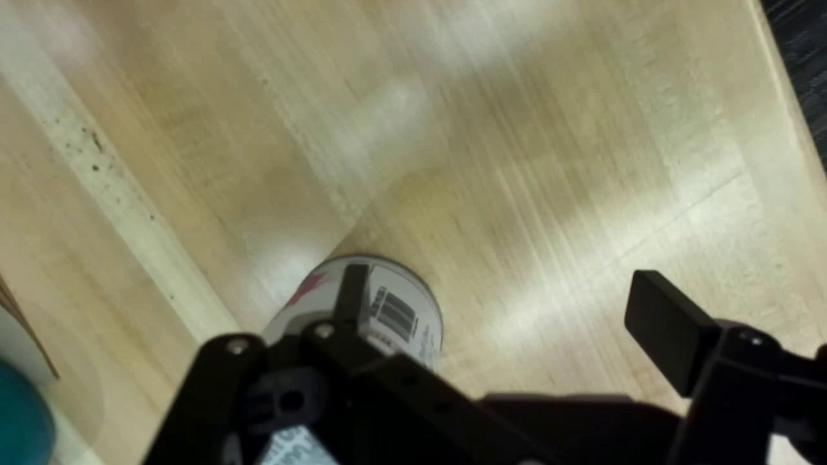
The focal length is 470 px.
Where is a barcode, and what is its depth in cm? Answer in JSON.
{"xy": [397, 315], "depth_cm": 17.8}
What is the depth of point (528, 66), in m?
0.188
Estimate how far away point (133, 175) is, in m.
0.224
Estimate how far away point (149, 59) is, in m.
0.208
